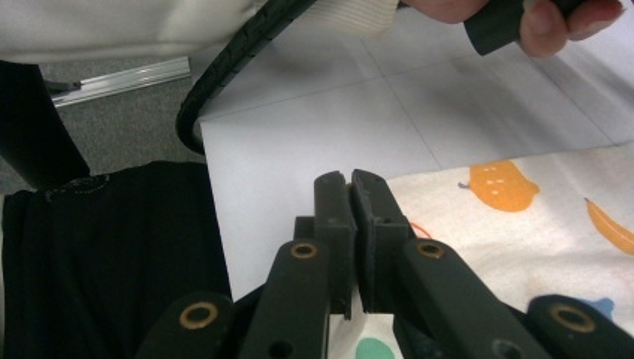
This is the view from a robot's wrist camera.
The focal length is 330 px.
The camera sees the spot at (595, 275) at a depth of 13 centimeters.
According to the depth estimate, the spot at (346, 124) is 17 centimeters from the camera.
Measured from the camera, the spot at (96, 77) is 105 centimeters away.
